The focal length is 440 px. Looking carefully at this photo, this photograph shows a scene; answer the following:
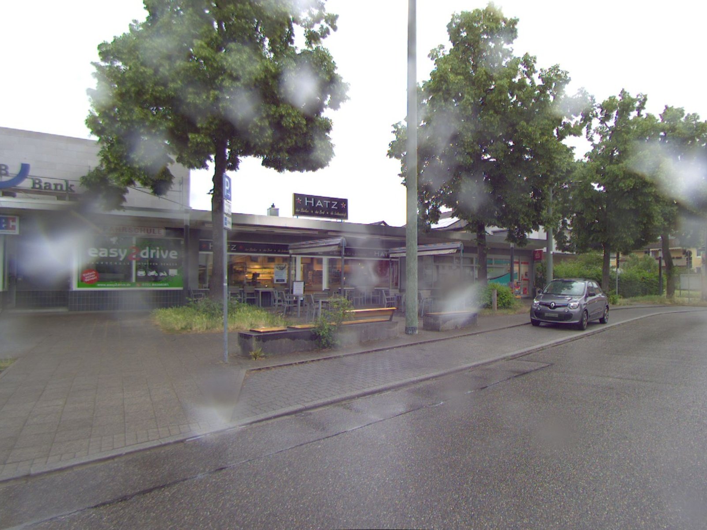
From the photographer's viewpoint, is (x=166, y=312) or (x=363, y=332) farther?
(x=166, y=312)

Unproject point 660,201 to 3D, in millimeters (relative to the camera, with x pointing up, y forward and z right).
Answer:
(3620, 24458, 18148)

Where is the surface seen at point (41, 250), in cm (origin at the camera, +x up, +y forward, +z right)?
(57, 1813, -1228)

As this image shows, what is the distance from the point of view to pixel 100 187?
13589 mm

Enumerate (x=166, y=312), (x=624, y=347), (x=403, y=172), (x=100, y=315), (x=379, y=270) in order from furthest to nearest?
(x=379, y=270) → (x=100, y=315) → (x=166, y=312) → (x=403, y=172) → (x=624, y=347)

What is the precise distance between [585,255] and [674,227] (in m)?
6.41

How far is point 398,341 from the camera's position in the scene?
32.2ft

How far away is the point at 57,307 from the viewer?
1695 cm

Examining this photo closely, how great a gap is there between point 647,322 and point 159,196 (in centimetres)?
1874

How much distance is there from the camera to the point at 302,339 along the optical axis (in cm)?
893

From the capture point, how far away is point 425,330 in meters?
11.8

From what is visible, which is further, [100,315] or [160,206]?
[160,206]

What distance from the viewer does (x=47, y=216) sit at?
16920 millimetres

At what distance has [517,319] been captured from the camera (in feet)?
45.6

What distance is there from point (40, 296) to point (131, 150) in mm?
10315

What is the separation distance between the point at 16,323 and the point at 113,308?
4468mm

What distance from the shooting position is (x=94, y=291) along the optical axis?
17.5m

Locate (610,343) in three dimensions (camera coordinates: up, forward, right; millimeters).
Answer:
(-1761, 9749, 6006)

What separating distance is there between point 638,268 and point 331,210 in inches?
1120

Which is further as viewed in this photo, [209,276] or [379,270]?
[379,270]

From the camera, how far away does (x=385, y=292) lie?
2256 centimetres

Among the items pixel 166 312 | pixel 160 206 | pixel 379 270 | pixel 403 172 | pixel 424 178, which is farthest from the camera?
pixel 379 270

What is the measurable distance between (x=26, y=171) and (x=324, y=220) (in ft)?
36.4
